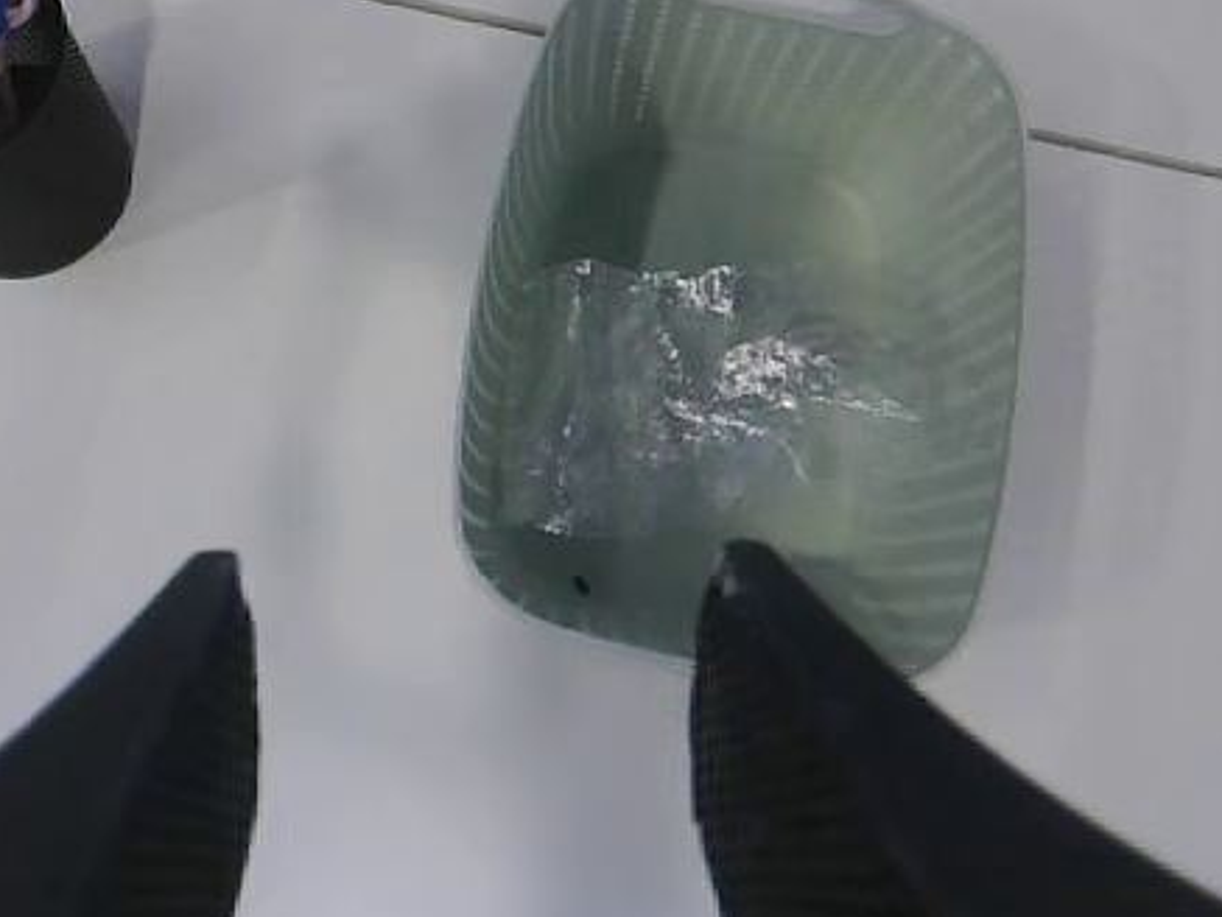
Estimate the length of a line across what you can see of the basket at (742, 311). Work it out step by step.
Real size ≈ 15.8 cm
Edges: (478, 273), (1018, 350)
Size in pixels = √((1018 - 478)² + (350 - 273)²) = 545 px
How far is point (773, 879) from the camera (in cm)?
9.6
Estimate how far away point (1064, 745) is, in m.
0.449
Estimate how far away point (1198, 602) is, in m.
0.463
